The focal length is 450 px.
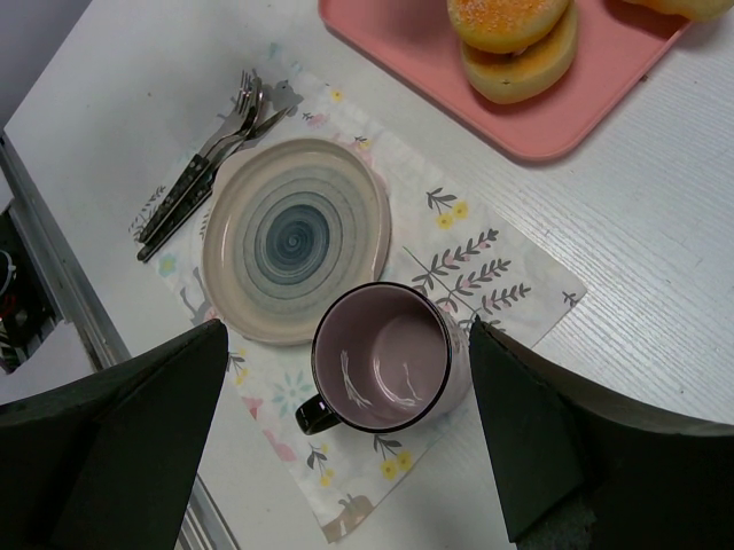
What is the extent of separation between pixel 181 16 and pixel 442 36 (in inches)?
14.24

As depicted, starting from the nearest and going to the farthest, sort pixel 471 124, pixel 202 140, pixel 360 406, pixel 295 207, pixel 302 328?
pixel 360 406 < pixel 471 124 < pixel 302 328 < pixel 295 207 < pixel 202 140

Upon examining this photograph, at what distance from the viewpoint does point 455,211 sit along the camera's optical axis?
35.3 centimetres

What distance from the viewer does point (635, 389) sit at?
28.0 cm

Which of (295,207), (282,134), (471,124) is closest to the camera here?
(471,124)

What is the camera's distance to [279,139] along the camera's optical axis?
17.40 inches

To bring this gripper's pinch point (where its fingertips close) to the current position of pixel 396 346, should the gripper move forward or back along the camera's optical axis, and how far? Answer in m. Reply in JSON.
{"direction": "forward", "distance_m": 0.192}

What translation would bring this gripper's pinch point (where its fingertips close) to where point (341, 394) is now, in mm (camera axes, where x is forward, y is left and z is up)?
(137, 10, -55)

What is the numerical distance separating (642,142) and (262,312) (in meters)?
0.324

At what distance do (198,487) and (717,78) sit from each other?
514mm

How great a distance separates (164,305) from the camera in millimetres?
465

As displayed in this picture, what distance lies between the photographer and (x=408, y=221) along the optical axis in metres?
0.366

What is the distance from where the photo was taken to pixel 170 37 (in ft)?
1.832

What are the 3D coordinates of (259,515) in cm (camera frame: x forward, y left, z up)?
(37.1, 9.0, -19.4)

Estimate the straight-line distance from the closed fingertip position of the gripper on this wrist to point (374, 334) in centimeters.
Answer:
19.3

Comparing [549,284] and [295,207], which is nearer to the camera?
[549,284]

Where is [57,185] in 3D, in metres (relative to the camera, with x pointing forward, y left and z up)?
(0.598, 0.417, 0.131)

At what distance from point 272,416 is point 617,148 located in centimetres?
34.0

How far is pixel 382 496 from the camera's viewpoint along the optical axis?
1.085ft

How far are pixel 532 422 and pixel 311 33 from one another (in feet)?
1.535

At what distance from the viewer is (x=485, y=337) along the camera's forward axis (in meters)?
0.135

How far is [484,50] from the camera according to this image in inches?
12.32

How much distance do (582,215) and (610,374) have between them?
0.359 ft

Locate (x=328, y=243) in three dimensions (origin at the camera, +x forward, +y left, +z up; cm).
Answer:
(38.7, 3.3, 3.3)

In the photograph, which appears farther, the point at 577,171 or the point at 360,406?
the point at 577,171

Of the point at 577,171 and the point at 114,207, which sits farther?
the point at 114,207

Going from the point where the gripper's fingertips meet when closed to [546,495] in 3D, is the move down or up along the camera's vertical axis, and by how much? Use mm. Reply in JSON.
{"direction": "down", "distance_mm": 27}
